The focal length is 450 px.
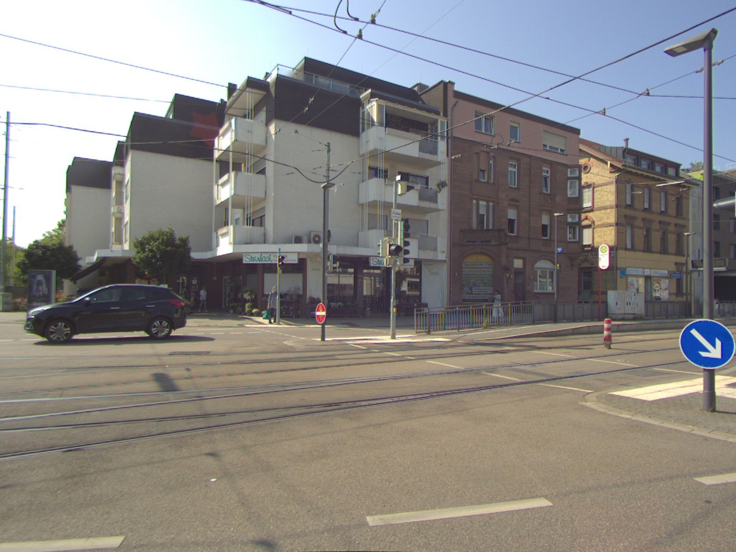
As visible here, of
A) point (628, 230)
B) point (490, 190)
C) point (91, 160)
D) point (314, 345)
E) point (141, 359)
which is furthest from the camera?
point (628, 230)

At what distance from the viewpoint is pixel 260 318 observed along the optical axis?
887 inches

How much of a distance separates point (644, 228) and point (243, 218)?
125ft

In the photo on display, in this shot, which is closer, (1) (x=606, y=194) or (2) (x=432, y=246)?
(2) (x=432, y=246)

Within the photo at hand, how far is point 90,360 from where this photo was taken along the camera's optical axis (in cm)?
920

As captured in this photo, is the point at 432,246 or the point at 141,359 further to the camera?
the point at 432,246

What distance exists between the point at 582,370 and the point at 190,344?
9361 millimetres

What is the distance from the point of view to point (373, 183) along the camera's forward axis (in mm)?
24981

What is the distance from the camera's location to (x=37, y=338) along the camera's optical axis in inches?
522

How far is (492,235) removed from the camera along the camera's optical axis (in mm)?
30569

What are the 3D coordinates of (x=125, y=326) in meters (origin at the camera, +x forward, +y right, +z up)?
(13.51, -7.34, -1.46)

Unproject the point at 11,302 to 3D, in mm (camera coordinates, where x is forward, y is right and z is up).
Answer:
(27346, -21993, -1563)

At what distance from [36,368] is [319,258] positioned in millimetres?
17425

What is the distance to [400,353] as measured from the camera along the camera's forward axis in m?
10.7

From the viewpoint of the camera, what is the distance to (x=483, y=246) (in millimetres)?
30613

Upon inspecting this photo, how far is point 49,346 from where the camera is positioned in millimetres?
11418

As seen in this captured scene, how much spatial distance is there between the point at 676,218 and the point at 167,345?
51658 mm

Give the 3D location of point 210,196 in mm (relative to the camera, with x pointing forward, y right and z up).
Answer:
(26753, -9381, 4562)

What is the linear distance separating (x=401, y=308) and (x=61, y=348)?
61.3 ft

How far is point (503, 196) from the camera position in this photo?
33.2m

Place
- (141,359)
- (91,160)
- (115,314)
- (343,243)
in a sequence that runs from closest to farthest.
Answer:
(141,359), (115,314), (343,243), (91,160)

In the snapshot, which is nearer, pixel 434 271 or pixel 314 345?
pixel 314 345

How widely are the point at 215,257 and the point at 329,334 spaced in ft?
58.6
